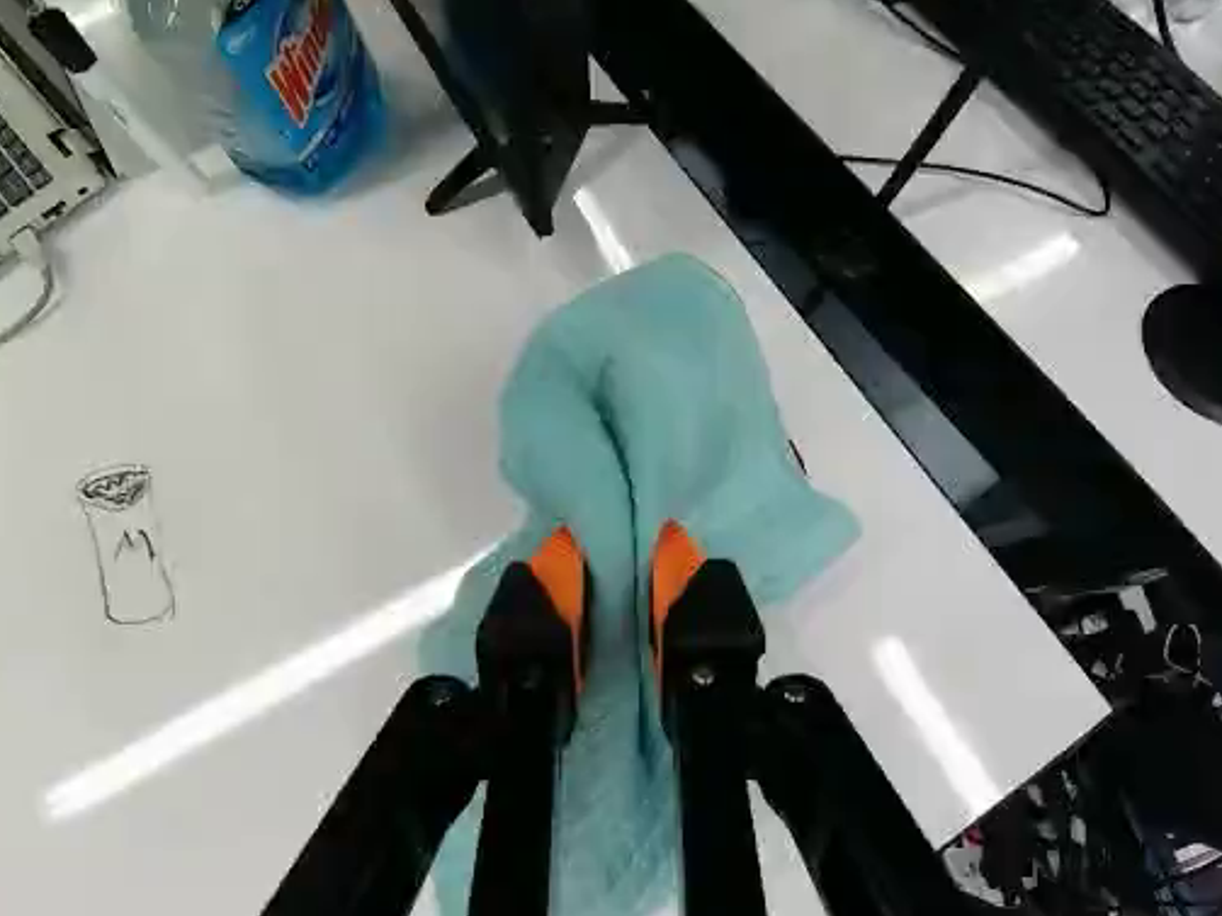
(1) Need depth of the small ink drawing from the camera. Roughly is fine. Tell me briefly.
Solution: Looks like 30 cm.
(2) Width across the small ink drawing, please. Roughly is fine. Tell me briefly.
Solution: Looks like 3 cm.
